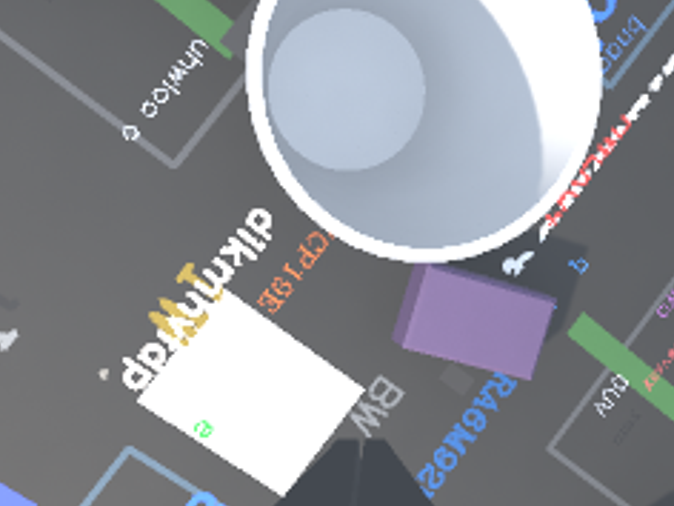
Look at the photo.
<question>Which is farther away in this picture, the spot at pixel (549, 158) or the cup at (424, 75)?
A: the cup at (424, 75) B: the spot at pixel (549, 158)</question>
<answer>A: the cup at (424, 75)</answer>
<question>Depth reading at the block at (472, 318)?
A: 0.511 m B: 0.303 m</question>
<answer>B: 0.303 m</answer>
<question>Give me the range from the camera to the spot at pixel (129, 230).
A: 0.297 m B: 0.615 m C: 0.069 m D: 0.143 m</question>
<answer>A: 0.297 m</answer>
